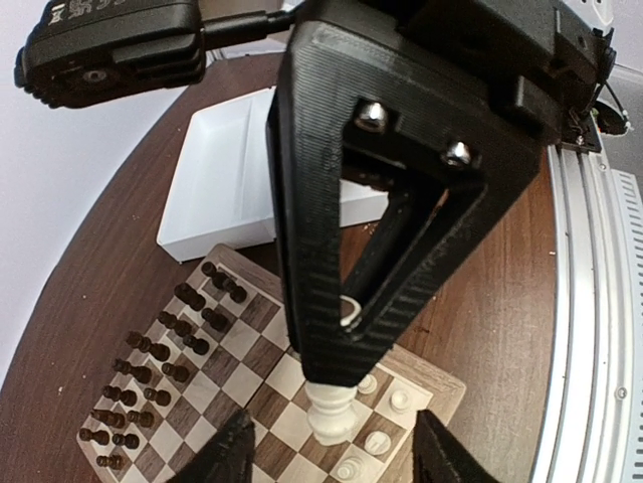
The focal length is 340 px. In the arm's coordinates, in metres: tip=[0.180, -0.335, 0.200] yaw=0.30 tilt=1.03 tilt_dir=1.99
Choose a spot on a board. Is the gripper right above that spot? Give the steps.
Board: at (248, 369)
Going straight down, the gripper lands at: (337, 428)
Gap right in the image ≈ -0.108 m
Gap up in the image ≈ 0.061 m
Image right, in the arm's axes = (cos(yaw), sin(yaw)) = (cos(0.30), sin(0.30)) = (0.955, 0.296)
Image up, in the arm's axes = (-sin(yaw), cos(yaw)) = (-0.296, 0.955)
Move = gap right × image right + gap up × image up = -0.108 × (0.955, 0.296) + 0.061 × (-0.296, 0.955) = (-0.121, 0.026) m
New position = tip + move = (0.180, -0.335) + (-0.121, 0.026) = (0.059, -0.309) m
Distance to move = √((-0.121)² + 0.026²) = 0.124 m
Lined up (within 0.02 m)? 0.124 ≥ 0.02, so no
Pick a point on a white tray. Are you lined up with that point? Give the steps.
White tray: at (219, 200)
Going straight down, the gripper lands at: (337, 428)
Gap right in the image ≈ -0.188 m
Gap up in the image ≈ 0.282 m
Image right, in the arm's axes = (cos(yaw), sin(yaw)) = (cos(0.30), sin(0.30)) = (0.955, 0.296)
Image up, in the arm's axes = (-sin(yaw), cos(yaw)) = (-0.296, 0.955)
Move = gap right × image right + gap up × image up = -0.188 × (0.955, 0.296) + 0.282 × (-0.296, 0.955) = (-0.263, 0.214) m
New position = tip + move = (0.180, -0.335) + (-0.263, 0.214) = (-0.083, -0.121) m
Distance to move = √((-0.263)² + 0.214²) = 0.339 m
Lined up (within 0.02 m)? 0.339 ≥ 0.02, so no
